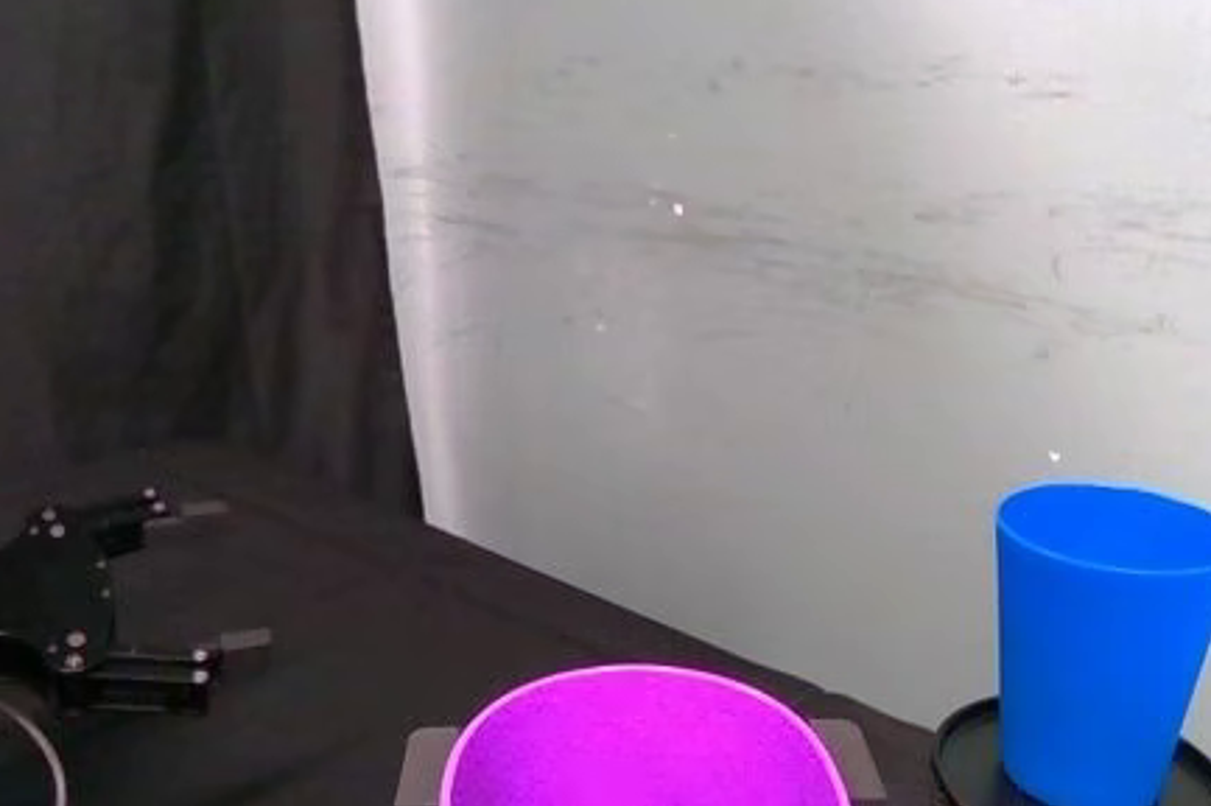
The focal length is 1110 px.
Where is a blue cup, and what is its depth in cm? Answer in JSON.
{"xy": [1111, 572], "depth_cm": 28.0}
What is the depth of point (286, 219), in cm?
101.3
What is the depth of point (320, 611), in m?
0.635
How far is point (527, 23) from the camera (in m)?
0.962
